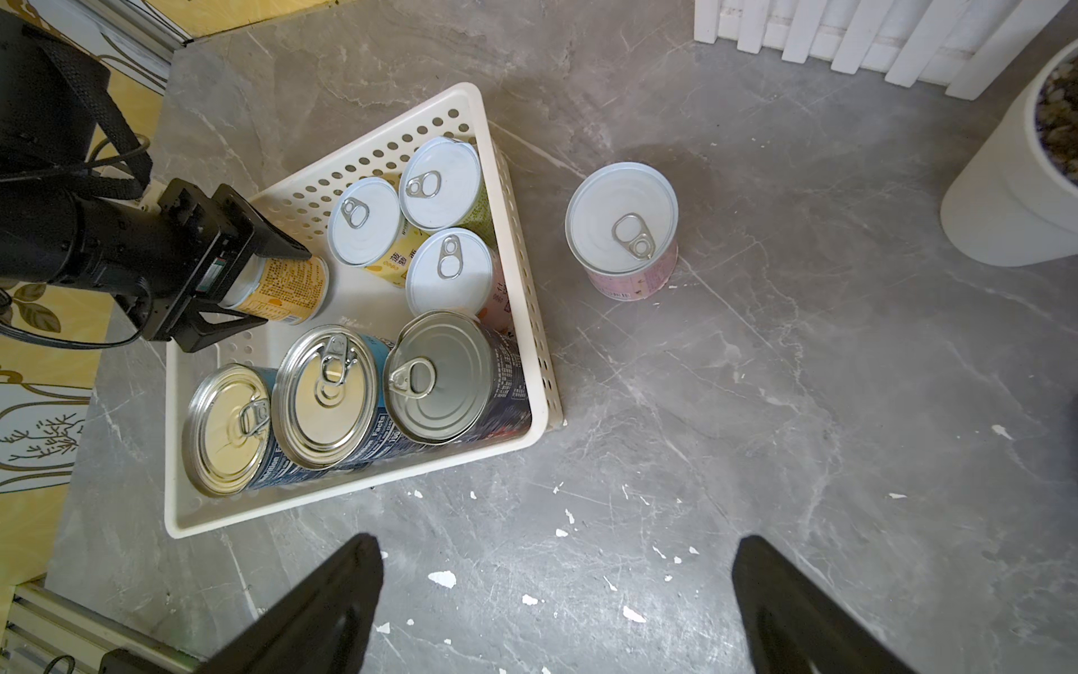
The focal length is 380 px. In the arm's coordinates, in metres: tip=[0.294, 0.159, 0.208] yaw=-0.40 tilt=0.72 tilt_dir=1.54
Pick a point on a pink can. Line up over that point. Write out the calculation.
Pink can: pixel (624, 232)
Spot straight below the gripper: (629, 466)
Offset right in the image ≈ 0.007 m
Offset up in the image ≈ 0.146 m
Image right, in the arm's axes = (cos(yaw), sin(yaw)) = (cos(-0.40), sin(-0.40)) = (0.921, -0.389)
Image up, in the arm's axes = (-sin(yaw), cos(yaw)) = (0.389, 0.921)
Move = offset right · image right + offset up · image up = 0.007 · (0.921, -0.389) + 0.146 · (0.389, 0.921) = (0.063, 0.132) m
Target = tip + move = (0.294, 0.159) + (0.063, 0.132) = (0.357, 0.291) m
Length of the move = √(0.063² + 0.132²) = 0.146 m
Lined up before the move (within 0.02 m)? 0.146 ≥ 0.02, so no
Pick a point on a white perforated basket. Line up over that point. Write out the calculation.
White perforated basket: pixel (355, 304)
Spot straight below the gripper: (629, 466)
Offset right in the image ≈ -0.273 m
Offset up in the image ≈ 0.139 m
Image right, in the arm's axes = (cos(yaw), sin(yaw)) = (cos(-0.40), sin(-0.40)) = (0.921, -0.389)
Image up, in the arm's axes = (-sin(yaw), cos(yaw)) = (0.389, 0.921)
Move = offset right · image right + offset up · image up = -0.273 · (0.921, -0.389) + 0.139 · (0.389, 0.921) = (-0.197, 0.234) m
Target = tip + move = (0.294, 0.159) + (-0.197, 0.234) = (0.097, 0.393) m
Length of the move = √((-0.197)² + 0.234²) = 0.306 m
Lined up before the move (within 0.02 m)? 0.306 ≥ 0.02, so no
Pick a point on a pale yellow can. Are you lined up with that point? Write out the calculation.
Pale yellow can: pixel (288, 286)
Spot straight below the gripper: (629, 466)
Offset right in the image ≈ -0.304 m
Offset up in the image ≈ 0.143 m
Image right, in the arm's axes = (cos(yaw), sin(yaw)) = (cos(-0.40), sin(-0.40)) = (0.921, -0.389)
Image up, in the arm's axes = (-sin(yaw), cos(yaw)) = (0.389, 0.921)
Move = offset right · image right + offset up · image up = -0.304 · (0.921, -0.389) + 0.143 · (0.389, 0.921) = (-0.224, 0.250) m
Target = tip + move = (0.294, 0.159) + (-0.224, 0.250) = (0.070, 0.409) m
Length of the move = √((-0.224)² + 0.250²) = 0.336 m
Lined up (within 0.02 m)? 0.336 ≥ 0.02, so no
